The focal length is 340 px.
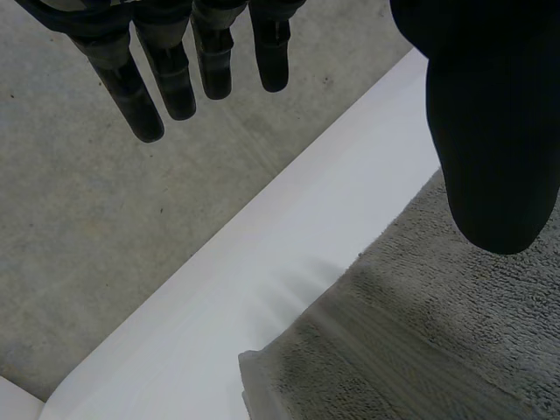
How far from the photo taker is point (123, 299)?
611 mm

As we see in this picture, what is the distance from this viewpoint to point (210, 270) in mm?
516

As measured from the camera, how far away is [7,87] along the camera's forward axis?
512 millimetres

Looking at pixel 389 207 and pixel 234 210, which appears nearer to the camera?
pixel 389 207

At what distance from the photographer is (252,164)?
0.672 meters

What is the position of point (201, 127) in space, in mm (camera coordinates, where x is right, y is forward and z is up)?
(-145, 627, 157)

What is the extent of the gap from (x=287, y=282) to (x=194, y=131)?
0.390 metres

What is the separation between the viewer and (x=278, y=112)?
0.679 m

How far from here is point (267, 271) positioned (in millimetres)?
388

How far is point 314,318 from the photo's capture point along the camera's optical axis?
27.3 cm

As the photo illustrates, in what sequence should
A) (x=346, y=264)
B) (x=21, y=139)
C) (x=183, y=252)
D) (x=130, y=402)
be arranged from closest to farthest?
1. (x=346, y=264)
2. (x=130, y=402)
3. (x=21, y=139)
4. (x=183, y=252)

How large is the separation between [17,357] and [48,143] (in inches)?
13.92

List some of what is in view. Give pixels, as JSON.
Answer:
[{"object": "cloth", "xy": [437, 351]}]

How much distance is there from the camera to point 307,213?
0.438 metres

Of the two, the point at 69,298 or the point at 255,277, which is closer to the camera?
the point at 255,277

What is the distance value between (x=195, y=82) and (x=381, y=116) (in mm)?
329

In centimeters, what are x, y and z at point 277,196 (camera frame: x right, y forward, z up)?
(-0.5, 58.0, 2.8)

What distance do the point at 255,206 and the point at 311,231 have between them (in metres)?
0.244
